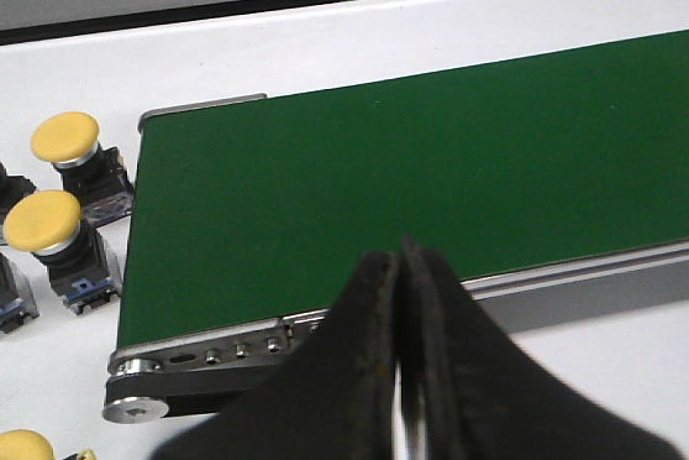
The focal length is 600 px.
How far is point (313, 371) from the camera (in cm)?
7.3
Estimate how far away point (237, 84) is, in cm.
49.3
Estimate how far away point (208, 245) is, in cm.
31.6
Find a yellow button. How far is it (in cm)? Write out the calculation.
Position in the image: (64, 137)
Opposite edges: (32, 136), (98, 136)
Span in the image = 98 - 32 = 66 px
Physical span ≈ 3.7 cm
Depth = focal length * physical span / span in the image = 600 * 3.7 / 66 = 33.6 cm
